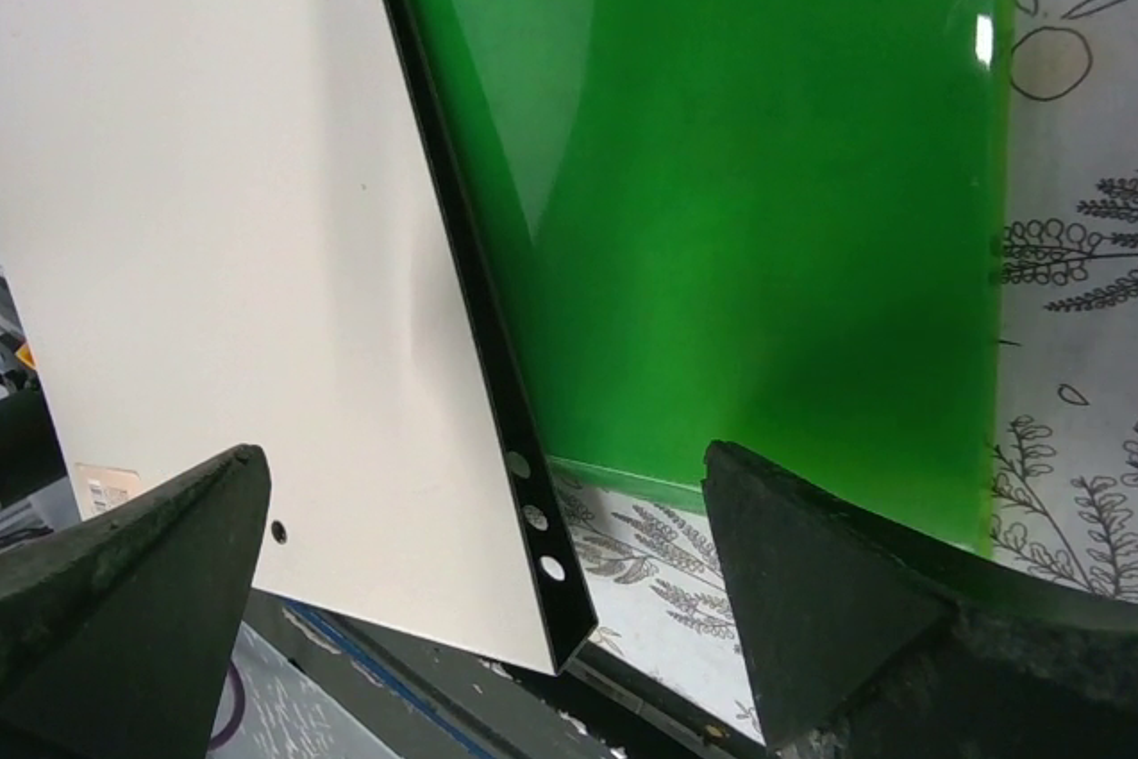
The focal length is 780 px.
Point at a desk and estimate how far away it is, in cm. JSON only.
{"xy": [1119, 286], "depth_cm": 10.5}
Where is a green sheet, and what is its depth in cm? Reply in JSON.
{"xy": [726, 197], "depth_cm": 13.7}
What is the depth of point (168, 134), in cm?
23.2
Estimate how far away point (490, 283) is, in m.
0.173
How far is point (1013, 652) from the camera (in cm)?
6.1
